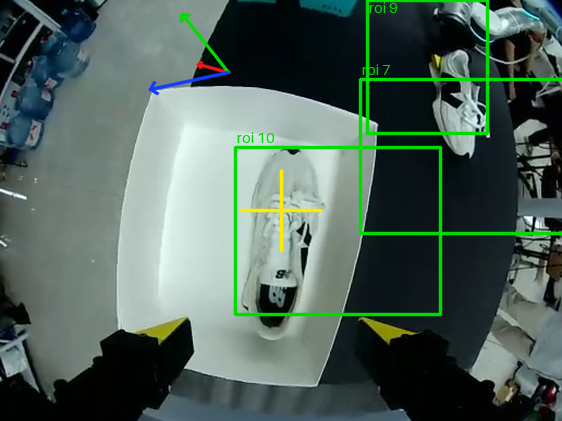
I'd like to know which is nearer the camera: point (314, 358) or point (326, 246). point (314, 358)
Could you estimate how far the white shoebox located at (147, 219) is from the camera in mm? 318
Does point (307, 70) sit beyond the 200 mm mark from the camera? Yes
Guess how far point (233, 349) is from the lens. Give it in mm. 320
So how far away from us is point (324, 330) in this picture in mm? 301
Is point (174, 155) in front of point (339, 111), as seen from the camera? No
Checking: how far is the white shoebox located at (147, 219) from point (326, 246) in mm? 301
